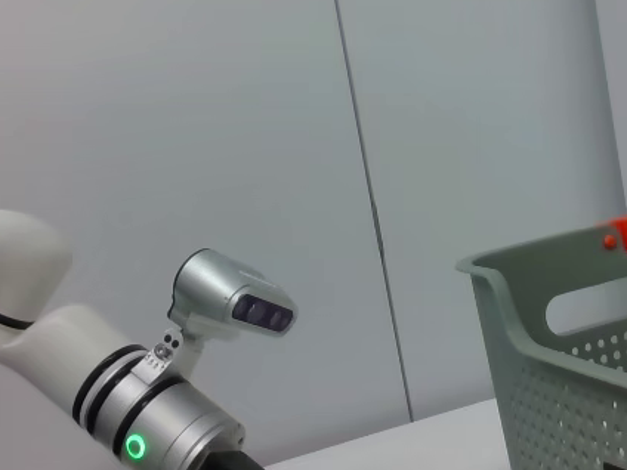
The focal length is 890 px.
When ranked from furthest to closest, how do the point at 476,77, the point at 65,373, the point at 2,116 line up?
the point at 476,77 > the point at 2,116 > the point at 65,373

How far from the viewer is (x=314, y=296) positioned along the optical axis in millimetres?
849

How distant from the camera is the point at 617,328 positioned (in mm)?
579

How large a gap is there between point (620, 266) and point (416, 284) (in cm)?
31.7

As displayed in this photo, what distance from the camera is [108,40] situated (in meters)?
0.773

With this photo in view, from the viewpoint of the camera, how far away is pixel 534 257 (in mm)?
555

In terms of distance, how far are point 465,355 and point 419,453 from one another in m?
0.151

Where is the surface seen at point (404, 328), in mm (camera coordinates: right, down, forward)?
(89, 92, 877)

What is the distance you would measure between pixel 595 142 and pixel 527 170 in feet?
0.271

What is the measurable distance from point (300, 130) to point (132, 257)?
18.9 cm

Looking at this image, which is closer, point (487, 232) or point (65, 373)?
point (65, 373)

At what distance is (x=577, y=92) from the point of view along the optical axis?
89.8cm

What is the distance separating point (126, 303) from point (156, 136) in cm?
14.9

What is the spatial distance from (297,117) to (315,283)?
157mm

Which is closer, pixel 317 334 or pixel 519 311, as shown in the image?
pixel 519 311

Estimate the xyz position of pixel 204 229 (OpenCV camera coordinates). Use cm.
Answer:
(-9.8, -0.5, 81.4)

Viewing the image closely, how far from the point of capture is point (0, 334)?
553mm

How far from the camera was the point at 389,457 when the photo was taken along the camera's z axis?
77.7cm

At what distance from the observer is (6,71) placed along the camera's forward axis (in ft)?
2.478

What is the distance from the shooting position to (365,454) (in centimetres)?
79.7

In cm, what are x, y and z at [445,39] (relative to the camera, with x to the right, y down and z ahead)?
(12.8, -19.0, 85.4)

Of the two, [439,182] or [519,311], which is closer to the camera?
[519,311]

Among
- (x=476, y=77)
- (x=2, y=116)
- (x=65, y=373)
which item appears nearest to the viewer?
(x=65, y=373)
